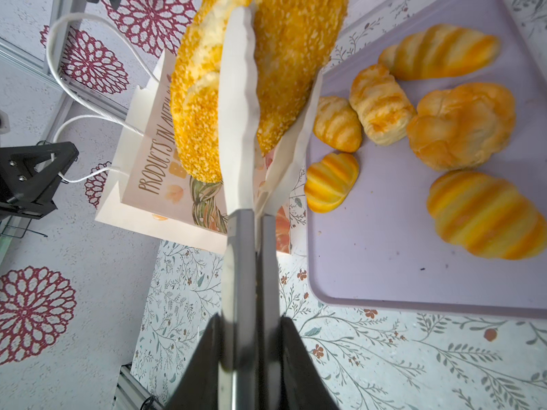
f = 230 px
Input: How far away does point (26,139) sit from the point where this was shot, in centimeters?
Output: approx. 56.2 cm
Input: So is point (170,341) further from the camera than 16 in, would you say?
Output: yes
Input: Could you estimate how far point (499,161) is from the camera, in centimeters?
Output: approx. 25.9 cm
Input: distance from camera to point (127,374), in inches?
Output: approx. 24.8 in
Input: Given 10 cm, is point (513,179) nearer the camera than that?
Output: no
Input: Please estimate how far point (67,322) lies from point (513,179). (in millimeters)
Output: approx. 928 mm
